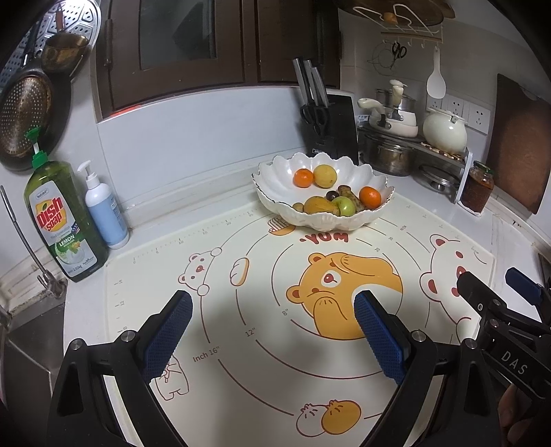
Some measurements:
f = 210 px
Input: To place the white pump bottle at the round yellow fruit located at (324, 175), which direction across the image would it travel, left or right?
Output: right
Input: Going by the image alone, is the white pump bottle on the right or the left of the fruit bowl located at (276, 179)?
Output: left
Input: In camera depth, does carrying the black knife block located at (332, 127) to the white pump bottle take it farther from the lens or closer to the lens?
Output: closer
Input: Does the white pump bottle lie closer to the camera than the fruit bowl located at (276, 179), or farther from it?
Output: closer
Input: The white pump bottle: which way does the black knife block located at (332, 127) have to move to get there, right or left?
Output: left
